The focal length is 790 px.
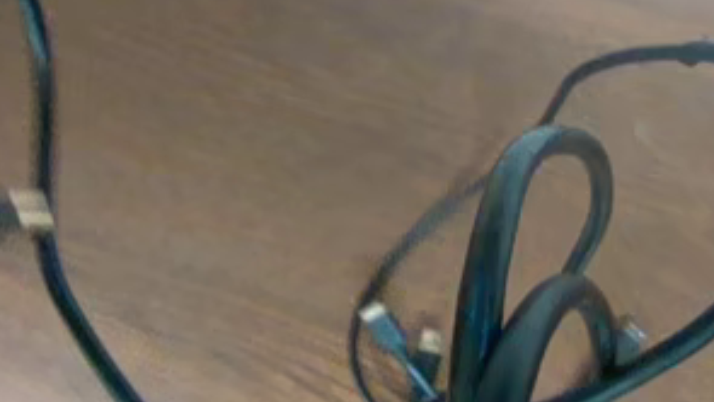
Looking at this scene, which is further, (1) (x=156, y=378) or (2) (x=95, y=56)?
(2) (x=95, y=56)

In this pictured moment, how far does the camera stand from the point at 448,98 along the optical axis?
50.6 centimetres

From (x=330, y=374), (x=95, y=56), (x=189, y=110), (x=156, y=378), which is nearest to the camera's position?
(x=330, y=374)

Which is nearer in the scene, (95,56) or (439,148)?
(439,148)

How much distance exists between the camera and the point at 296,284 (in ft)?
1.603

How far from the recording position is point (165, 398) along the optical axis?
0.486 meters

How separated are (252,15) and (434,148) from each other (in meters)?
0.174

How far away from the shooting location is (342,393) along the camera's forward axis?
0.456m

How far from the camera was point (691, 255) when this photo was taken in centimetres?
42.5

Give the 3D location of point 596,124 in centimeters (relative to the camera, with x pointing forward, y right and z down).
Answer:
(47.0, 14.8, -4.7)

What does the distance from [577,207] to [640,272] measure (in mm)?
54

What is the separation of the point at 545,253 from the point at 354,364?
129 mm

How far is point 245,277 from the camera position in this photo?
0.500 meters

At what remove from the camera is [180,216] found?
1.736 ft

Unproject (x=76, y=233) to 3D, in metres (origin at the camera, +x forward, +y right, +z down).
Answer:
(0.547, -0.180, 0.022)

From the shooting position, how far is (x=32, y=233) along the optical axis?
0.557 m

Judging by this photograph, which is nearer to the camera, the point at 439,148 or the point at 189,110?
the point at 439,148

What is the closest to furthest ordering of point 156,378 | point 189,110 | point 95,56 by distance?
point 156,378
point 189,110
point 95,56

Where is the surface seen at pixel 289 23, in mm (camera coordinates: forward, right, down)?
(563, -44, -123)

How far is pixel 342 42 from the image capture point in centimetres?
54.5

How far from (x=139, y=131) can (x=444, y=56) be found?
21.4 cm

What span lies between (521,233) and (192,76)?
0.848ft

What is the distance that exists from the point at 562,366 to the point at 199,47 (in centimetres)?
33.5
